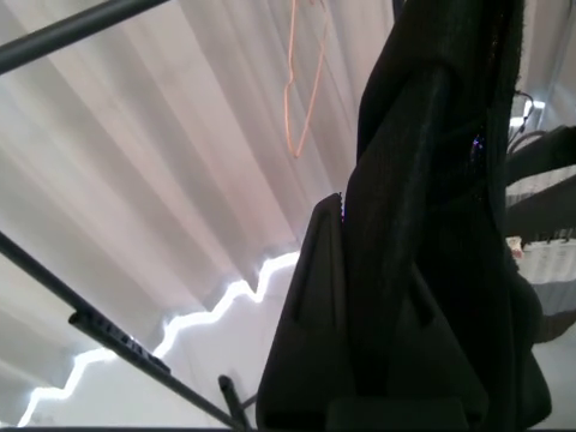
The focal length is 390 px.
In this picture, how far from the camera is the spot at pixel column 69, row 163?
=> Around 100.1 cm.
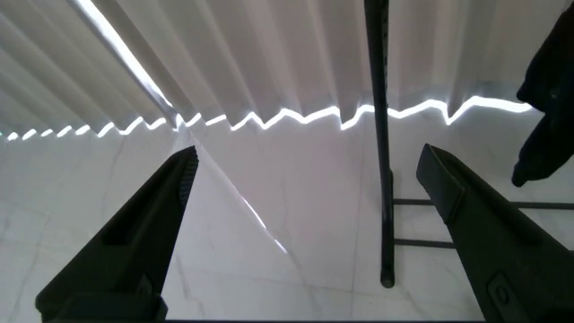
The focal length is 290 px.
In this picture, how far from the camera is the spot at pixel column 120, row 31?
=> Around 109.9 cm.
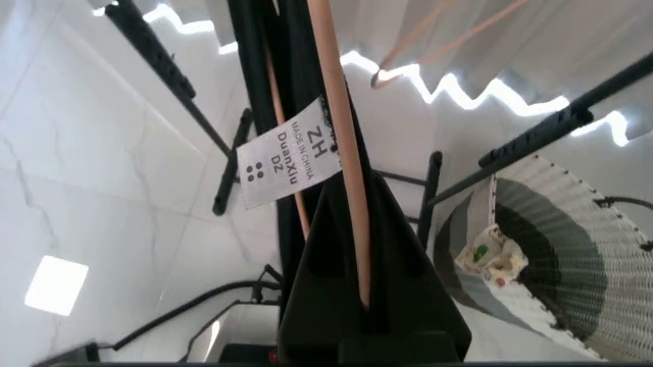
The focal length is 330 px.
In this picture, how far from the camera is the spot at pixel column 475, row 23?
=> Around 96.9 cm.
